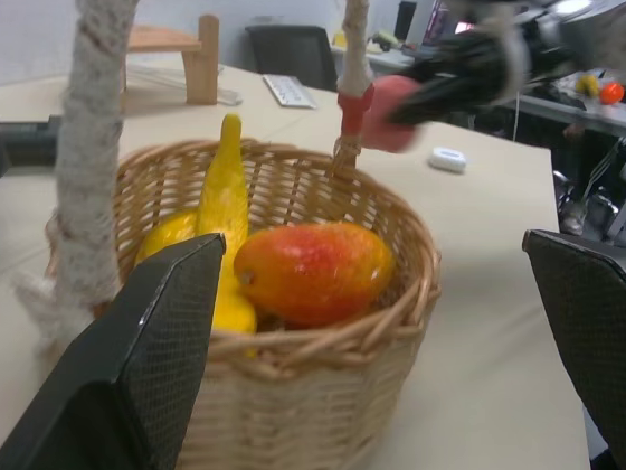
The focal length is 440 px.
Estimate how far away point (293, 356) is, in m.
0.149
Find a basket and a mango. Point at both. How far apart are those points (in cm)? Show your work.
Basket: pixel (292, 405), depth ≈ 16.8 cm
Mango: pixel (316, 274), depth ≈ 20.0 cm
Difference across the image ≈ 4.7 cm
Depth difference = 20.0 - 16.8 = 3.2 cm
Distance = sqrt(difference across the image^2 + depth difference^2) = sqrt(4.7^2 + 3.2^2) = 5.7 cm
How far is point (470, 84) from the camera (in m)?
0.323
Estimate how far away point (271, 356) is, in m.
0.151
